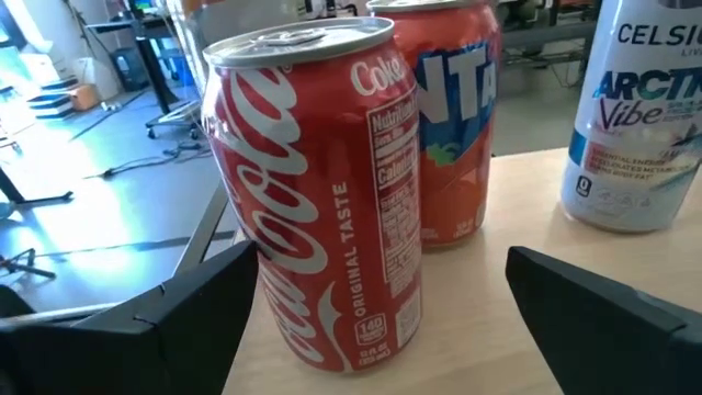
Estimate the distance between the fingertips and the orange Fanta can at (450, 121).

75 mm

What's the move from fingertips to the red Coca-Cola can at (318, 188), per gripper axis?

Left 20 mm, up 26 mm, back 9 mm

